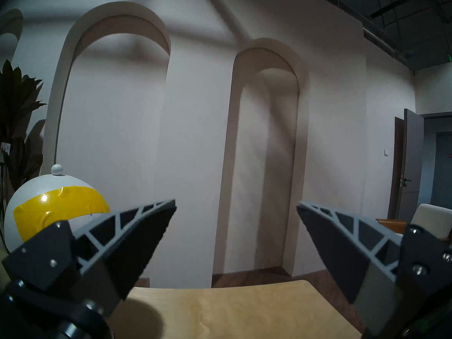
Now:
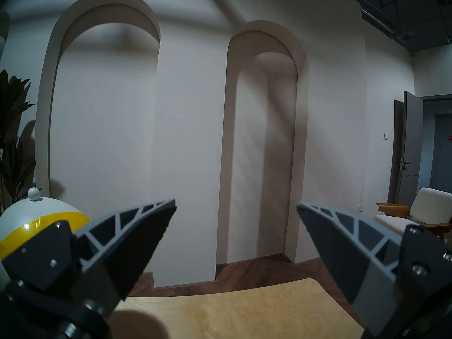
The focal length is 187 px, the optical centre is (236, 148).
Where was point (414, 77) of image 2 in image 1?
[415, 95]
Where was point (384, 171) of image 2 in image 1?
[384, 187]
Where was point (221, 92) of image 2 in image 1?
[225, 104]
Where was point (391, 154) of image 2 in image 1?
[392, 170]
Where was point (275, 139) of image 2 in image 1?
[276, 151]
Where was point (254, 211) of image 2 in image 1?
[253, 222]
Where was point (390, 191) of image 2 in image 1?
[390, 208]
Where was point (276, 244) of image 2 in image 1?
[274, 257]
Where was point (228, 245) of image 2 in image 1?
[226, 255]
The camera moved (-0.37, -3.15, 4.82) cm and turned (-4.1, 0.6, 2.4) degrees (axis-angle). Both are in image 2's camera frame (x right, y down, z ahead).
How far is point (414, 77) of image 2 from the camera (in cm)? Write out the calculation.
Same point in image 1: (415, 95)
Lens distortion: too large to triangulate
Estimated depth ~ 288.0 cm
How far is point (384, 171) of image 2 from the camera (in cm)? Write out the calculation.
Same point in image 1: (384, 187)
Lens distortion: too large to triangulate
Estimated depth ~ 261.5 cm
